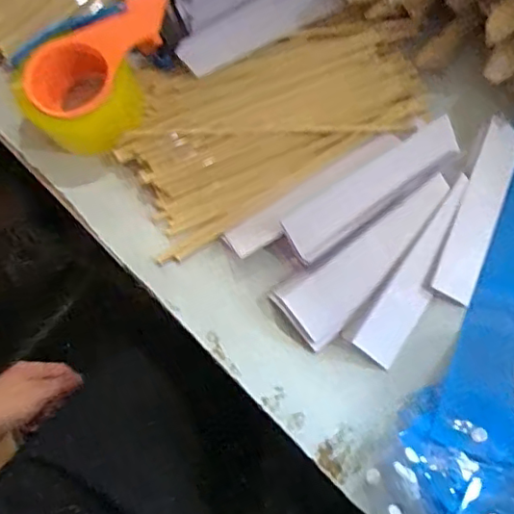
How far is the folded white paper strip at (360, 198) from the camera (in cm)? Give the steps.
Edges: (292, 244), (454, 131)
Actual span ≈ 18.0 cm
Span in the image = √((454 - 292)² + (244 - 131)²) = 198 px
Focal length ≈ 580 px
Distance = focal length × actual span / span in the image = 580 × 18.0 / 198 = 52.7 cm
